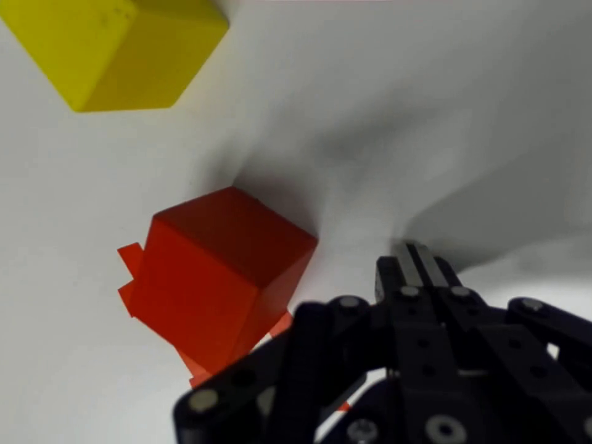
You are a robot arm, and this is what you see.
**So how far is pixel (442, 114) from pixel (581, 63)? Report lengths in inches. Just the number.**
1.7

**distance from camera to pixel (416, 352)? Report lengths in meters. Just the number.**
0.089

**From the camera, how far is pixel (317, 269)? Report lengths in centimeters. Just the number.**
19.0

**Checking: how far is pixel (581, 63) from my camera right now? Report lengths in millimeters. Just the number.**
125

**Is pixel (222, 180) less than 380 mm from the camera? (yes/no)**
Yes.

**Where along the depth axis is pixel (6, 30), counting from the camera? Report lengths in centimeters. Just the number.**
23.7

